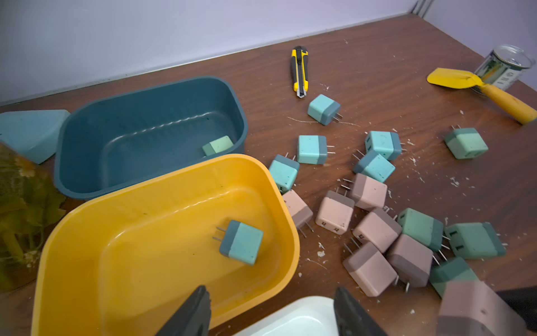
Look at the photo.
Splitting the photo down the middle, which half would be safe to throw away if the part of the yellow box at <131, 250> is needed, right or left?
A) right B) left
A
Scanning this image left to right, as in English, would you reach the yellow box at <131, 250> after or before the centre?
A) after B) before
B
